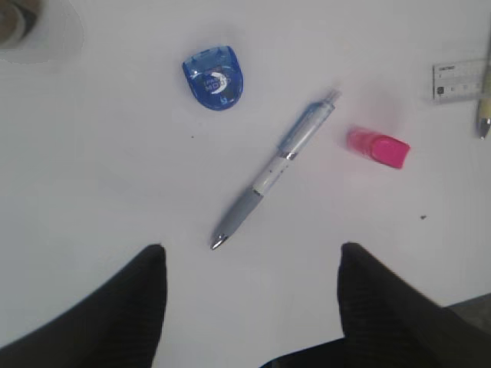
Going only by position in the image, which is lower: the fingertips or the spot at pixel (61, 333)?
The spot at pixel (61, 333).

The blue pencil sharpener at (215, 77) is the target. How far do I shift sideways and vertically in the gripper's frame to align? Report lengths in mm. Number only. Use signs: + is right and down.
(-24, -41)

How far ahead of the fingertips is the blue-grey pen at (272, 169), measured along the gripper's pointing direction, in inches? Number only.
6.2

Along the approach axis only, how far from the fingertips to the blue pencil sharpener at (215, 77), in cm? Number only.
15.1

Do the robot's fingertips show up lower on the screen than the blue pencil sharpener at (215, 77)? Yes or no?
Yes.

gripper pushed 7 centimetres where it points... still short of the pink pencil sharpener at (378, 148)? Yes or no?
Yes.

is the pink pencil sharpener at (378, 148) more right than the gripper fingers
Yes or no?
Yes.

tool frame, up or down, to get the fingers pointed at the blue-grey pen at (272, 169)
down

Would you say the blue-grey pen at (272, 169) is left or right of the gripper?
right

